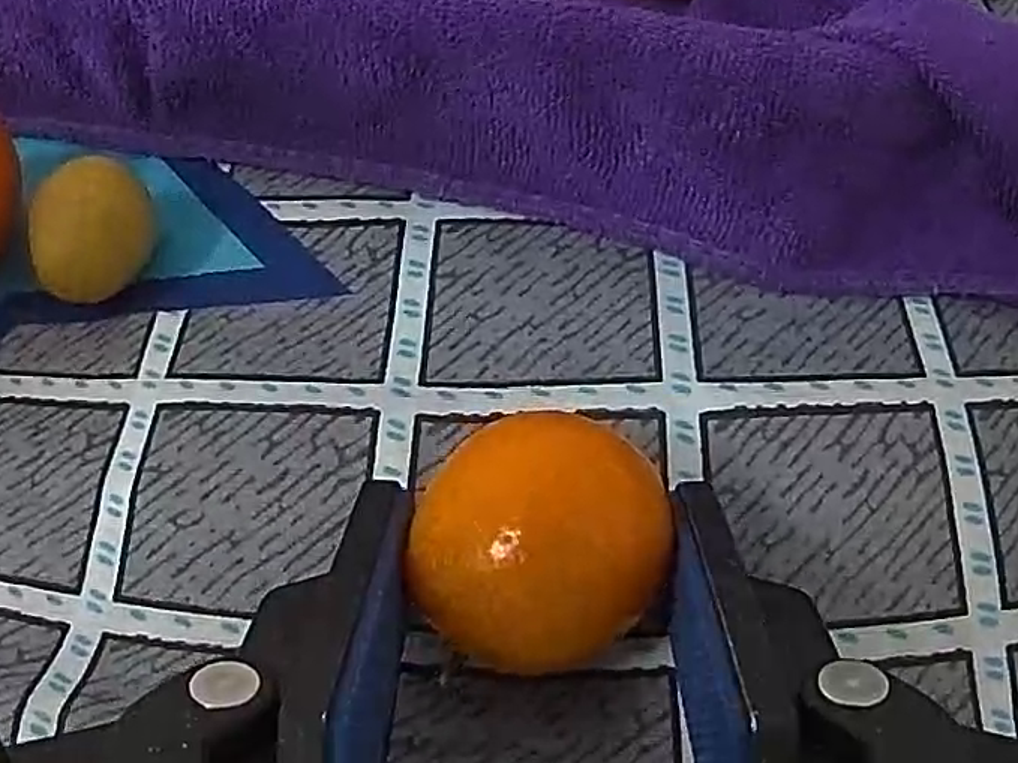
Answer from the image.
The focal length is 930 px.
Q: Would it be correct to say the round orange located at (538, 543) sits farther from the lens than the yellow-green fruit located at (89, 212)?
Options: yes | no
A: no
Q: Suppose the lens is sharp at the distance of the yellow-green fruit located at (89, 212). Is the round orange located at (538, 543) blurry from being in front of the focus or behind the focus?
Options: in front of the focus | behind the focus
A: in front of the focus
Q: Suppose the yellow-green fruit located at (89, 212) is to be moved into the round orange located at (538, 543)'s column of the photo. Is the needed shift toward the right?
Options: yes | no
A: yes
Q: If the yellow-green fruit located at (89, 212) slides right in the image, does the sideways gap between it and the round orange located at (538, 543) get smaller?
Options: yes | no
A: yes
